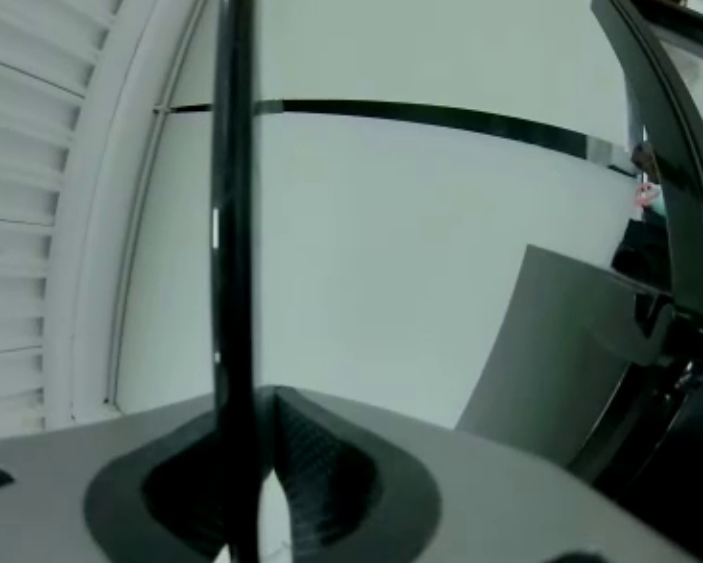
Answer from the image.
| deeper object, point (x=8, y=291) vs point (x=22, y=106) | point (x=8, y=291) |
| closer to camera (point (x=486, y=237) vs point (x=141, y=366)) | point (x=486, y=237) |
| depth of point (x=292, y=16) (inches) | 37.7 |
| point (x=335, y=106) depth from viewpoint (inches) | 37.9 |
| depth at point (x=24, y=125) (inches) | 27.2 |
